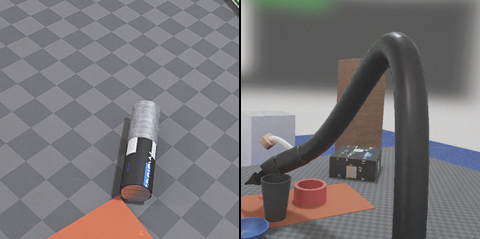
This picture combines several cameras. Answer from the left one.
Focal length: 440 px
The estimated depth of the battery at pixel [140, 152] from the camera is 7.7 inches.
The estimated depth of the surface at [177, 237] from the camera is 7.4 inches.
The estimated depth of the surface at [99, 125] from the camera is 8.9 inches.
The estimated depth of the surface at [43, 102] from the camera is 9.2 inches.
